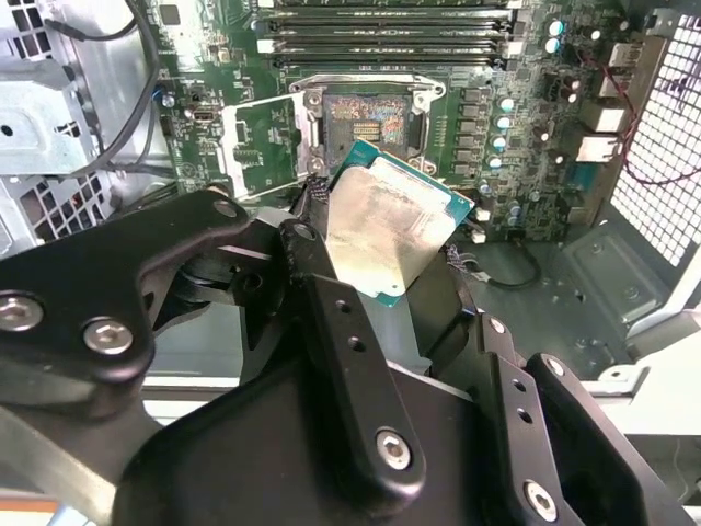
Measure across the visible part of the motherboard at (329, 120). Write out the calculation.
Actual size ≈ 30.0 cm
Opposite edges: (161, 120), (623, 120)
Apparent size = 623 - 161 = 462 px
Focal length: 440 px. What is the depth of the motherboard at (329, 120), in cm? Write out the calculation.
Distance = focal length × actual size / apparent size = 440 × 30.0 / 462 = 28.6 cm
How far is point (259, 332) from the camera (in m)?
0.10
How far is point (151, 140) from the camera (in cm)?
32.4
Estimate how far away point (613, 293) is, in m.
0.25
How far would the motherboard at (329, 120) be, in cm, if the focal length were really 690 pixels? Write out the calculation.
Distance = focal length × actual size / apparent size = 690 × 30.0 / 462 = 44.8 cm
